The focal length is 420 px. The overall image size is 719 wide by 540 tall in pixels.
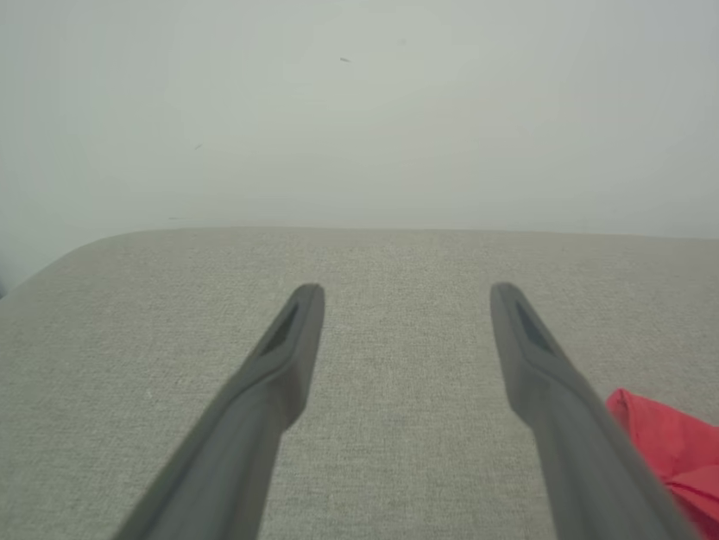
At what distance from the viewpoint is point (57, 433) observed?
259 mm

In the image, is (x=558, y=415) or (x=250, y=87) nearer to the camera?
(x=558, y=415)

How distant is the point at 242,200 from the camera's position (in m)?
0.675

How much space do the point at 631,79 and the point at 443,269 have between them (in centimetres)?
40.8

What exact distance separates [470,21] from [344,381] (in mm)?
477

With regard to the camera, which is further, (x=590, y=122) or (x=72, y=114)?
(x=72, y=114)

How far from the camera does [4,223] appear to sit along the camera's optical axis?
2.433ft

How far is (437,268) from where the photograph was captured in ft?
1.297

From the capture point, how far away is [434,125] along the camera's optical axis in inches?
22.97

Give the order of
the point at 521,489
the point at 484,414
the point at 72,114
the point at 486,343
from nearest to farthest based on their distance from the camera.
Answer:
the point at 521,489 → the point at 484,414 → the point at 486,343 → the point at 72,114

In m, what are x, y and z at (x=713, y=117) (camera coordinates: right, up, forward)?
(0.504, 0.219, 0.531)

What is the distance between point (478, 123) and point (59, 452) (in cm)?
55.2

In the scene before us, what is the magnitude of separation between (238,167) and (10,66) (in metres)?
0.318

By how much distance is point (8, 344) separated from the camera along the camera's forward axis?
1.118 feet

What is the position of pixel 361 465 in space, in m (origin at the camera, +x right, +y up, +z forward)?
(0.001, -0.101, 0.223)

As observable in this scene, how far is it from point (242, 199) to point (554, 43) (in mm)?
492

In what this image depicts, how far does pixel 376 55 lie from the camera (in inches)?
21.64

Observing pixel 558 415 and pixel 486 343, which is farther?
pixel 486 343

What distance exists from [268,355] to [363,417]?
0.179 meters

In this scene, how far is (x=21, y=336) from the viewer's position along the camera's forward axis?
0.348 metres

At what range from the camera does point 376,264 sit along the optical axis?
40.3 cm

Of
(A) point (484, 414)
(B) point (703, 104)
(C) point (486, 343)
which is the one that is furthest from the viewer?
(B) point (703, 104)

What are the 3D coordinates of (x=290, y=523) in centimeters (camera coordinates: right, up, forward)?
(-3.2, -11.7, 20.2)
